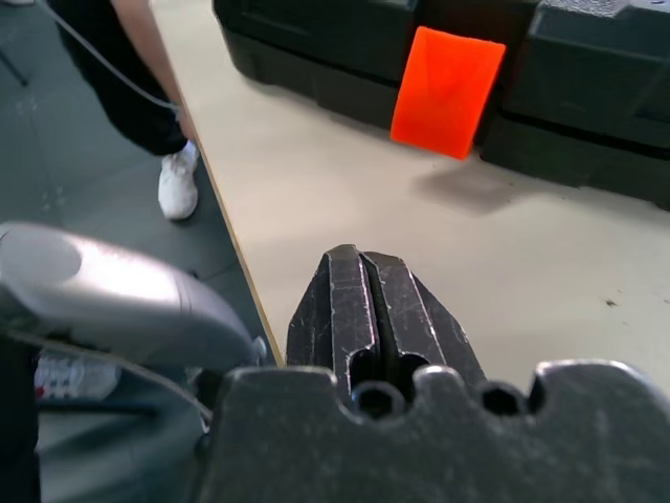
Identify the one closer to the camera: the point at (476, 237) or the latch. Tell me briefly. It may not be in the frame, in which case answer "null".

Should be the latch.

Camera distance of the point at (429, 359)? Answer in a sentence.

Its depth is about 6 cm.

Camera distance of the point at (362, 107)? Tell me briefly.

About 19 cm.

